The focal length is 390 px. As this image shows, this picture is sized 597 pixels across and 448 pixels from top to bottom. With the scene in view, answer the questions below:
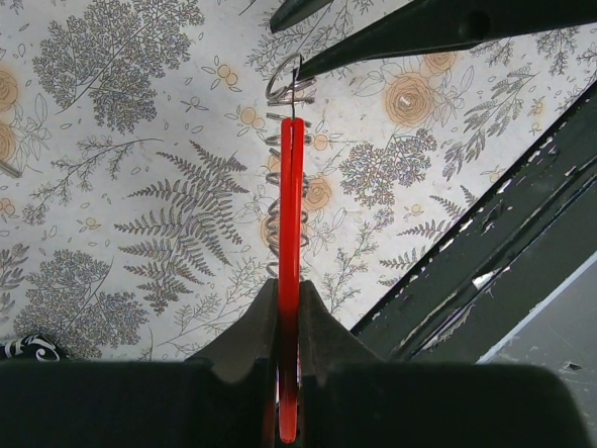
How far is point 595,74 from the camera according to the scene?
0.32 metres

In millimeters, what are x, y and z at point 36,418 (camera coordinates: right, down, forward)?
(-21, 16, 31)

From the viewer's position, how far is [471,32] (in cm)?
11.2

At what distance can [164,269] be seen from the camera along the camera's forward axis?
337 millimetres

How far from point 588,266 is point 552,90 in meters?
0.17

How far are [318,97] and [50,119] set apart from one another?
0.20 meters

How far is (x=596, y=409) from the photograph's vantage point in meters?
0.42

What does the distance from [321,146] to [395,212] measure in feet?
0.28

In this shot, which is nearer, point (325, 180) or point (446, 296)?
point (325, 180)

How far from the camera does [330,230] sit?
13.39 inches

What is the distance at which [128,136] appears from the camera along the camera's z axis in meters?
0.30

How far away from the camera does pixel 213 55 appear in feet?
0.96

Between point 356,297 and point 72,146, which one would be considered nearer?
point 72,146

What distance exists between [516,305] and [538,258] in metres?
0.05

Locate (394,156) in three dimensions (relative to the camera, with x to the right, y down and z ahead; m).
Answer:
(0.079, -0.056, 0.326)

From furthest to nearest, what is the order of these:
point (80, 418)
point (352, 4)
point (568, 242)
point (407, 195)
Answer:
point (568, 242)
point (407, 195)
point (352, 4)
point (80, 418)

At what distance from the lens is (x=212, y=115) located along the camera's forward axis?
11.96 inches

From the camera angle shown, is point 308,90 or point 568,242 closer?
point 308,90

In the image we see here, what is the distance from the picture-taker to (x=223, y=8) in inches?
11.16

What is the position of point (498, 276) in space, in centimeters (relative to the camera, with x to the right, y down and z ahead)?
(18.7, 4.9, 36.5)

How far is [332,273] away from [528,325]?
20.8cm

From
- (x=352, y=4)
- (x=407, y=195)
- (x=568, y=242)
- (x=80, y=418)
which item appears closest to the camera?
(x=80, y=418)

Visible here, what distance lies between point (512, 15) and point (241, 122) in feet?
0.76
